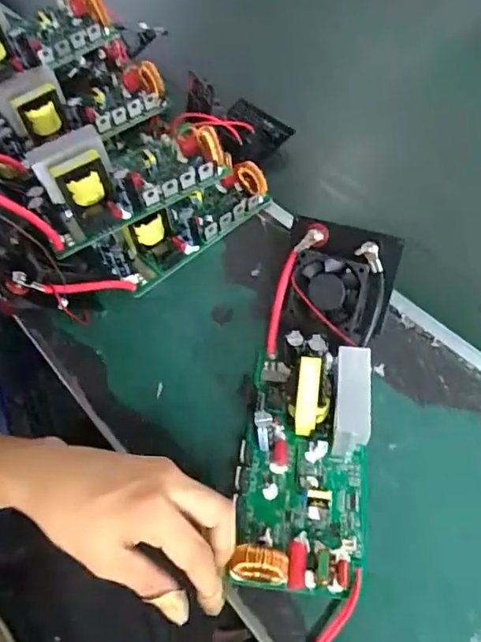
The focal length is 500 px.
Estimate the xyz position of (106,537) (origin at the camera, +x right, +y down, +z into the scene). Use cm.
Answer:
(-8.0, 13.0, 30.2)

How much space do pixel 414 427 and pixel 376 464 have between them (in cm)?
4.6

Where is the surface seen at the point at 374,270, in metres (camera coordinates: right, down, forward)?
(0.113, -0.042, 0.423)

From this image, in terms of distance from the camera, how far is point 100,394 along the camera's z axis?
18.41 inches

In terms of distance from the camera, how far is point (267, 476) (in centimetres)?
39.3

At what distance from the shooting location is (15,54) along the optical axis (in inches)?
22.61

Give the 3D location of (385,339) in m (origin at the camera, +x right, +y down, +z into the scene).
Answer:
(0.131, 0.017, 0.454)

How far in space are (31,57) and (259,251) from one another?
34.2cm

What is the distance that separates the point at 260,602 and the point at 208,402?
169 millimetres

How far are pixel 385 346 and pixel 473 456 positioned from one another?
0.371 feet

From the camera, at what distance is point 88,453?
0.336 metres

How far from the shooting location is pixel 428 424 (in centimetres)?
40.9

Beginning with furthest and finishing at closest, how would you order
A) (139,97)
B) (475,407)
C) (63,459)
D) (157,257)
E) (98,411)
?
(139,97)
(157,257)
(98,411)
(475,407)
(63,459)

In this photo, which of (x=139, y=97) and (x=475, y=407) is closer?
(x=475, y=407)

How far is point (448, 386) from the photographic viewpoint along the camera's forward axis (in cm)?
42.6

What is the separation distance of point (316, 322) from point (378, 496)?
149mm

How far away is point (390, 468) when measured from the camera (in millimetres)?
391

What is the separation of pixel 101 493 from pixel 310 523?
0.521ft

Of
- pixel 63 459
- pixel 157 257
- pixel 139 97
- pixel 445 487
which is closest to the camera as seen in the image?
pixel 63 459

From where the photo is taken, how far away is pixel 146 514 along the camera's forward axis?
0.297 m

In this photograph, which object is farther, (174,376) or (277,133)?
(277,133)

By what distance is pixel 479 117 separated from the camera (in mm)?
1117
